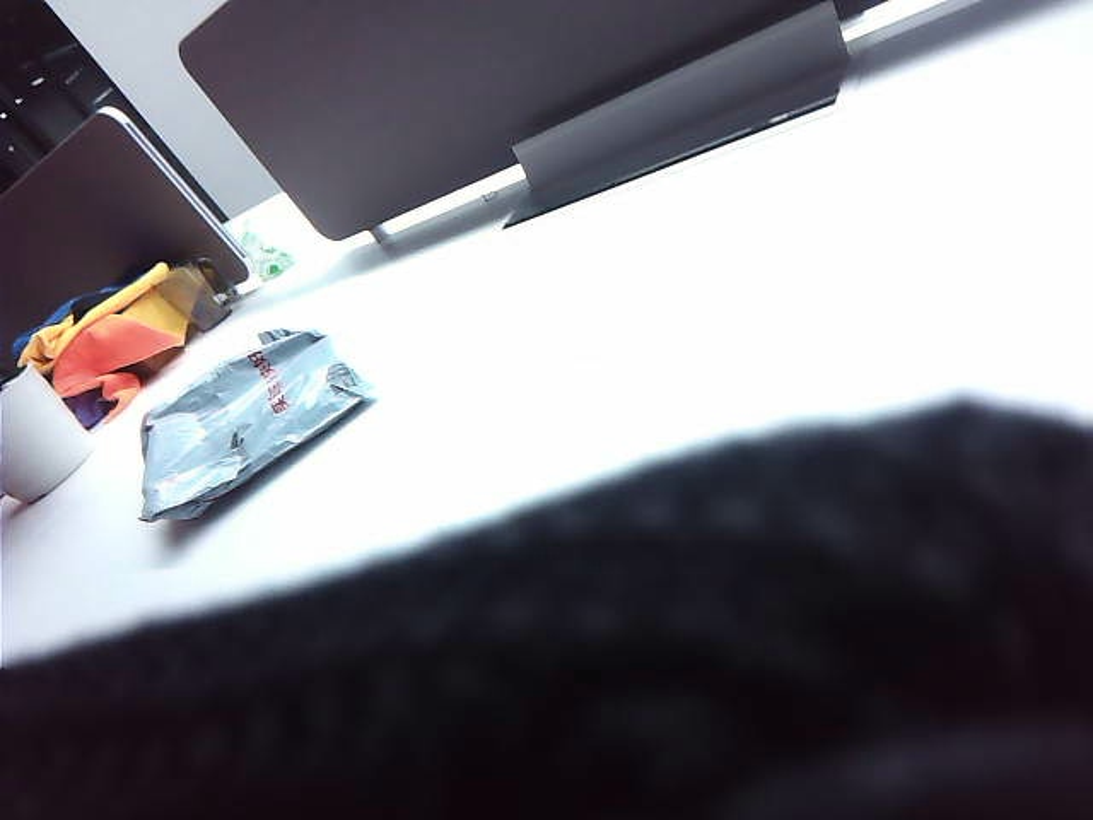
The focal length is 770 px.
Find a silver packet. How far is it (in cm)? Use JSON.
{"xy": [239, 421], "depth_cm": 70.0}
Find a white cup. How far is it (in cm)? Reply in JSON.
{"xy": [33, 438], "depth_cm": 101.6}
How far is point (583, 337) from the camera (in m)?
0.57
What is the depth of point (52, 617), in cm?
68.5
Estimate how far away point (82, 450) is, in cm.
107.1
